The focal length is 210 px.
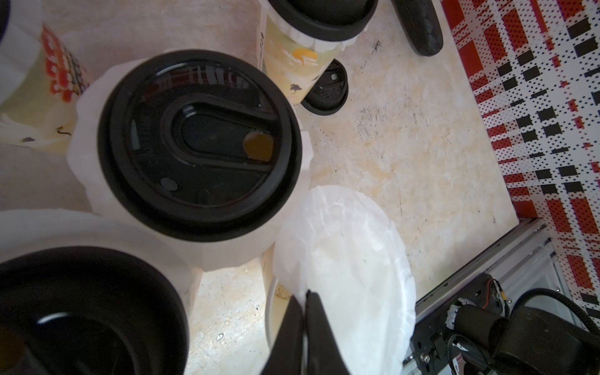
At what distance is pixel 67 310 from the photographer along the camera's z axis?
7.0 cm

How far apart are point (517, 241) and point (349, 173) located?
0.398 m

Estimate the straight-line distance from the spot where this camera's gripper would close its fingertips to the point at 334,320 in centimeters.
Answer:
2.9

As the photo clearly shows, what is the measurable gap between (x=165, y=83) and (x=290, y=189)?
6.9 centimetres

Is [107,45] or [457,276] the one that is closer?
[107,45]

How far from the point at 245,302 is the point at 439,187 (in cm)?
36.7

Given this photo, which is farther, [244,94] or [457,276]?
[457,276]

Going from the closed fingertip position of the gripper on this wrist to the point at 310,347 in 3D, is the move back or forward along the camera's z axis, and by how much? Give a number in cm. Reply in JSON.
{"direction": "back", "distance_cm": 3.3}

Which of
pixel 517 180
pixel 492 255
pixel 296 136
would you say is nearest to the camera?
pixel 296 136

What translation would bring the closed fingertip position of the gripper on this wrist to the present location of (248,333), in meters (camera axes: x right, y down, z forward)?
(-0.067, 0.120, 0.163)

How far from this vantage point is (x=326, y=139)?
1.058 feet

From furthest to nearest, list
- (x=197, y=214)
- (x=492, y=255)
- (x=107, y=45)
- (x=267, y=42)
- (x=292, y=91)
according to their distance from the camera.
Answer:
(x=492, y=255)
(x=107, y=45)
(x=292, y=91)
(x=267, y=42)
(x=197, y=214)

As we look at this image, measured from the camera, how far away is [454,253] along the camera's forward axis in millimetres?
378

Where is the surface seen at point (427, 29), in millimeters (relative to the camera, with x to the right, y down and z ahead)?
(220, -259, 373)

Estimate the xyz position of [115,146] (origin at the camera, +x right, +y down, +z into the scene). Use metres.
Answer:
(-0.069, -0.014, 0.078)

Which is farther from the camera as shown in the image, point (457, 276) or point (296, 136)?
point (457, 276)

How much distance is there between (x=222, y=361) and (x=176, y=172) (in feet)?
0.851

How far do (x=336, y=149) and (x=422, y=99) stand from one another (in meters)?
0.211

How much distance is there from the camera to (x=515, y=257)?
0.418 meters

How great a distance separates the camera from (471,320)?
0.302 meters

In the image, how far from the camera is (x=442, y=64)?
1.388 feet

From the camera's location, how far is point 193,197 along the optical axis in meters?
0.085

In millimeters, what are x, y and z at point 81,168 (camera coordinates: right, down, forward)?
(-97, -7, 92)

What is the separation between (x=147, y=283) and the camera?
0.089 metres

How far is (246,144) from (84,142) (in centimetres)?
7.1

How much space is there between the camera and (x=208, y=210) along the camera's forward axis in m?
0.085

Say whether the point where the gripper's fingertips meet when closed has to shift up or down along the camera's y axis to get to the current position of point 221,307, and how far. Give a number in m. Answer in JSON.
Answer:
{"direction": "down", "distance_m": 0.087}
